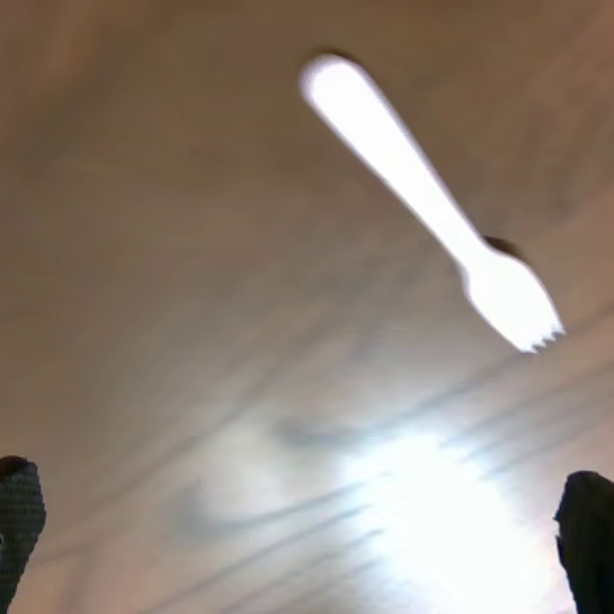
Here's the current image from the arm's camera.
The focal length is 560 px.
Prompt: Which horizontal direction in the image must a gripper holding the white handle seen at (343, 96) go to deliver it to the fork seen at (502, 287), left or right?
Response: right

Prompt: Tapping the white handle seen at (343, 96) on its right side as the camera sees it: will that move the white handle seen at (343, 96) away from the fork seen at (502, 287)?
Response: yes

Prompt: Taking the top-left corner as the origin, which would have the maximum y pixel coordinate, the white handle seen at (343, 96) or the fork seen at (502, 287)?
Response: the fork

Prompt: If you swept your eyes down from the top edge of the picture, which of the white handle seen at (343, 96) or the fork seen at (502, 287) would you come to first?
Response: the white handle

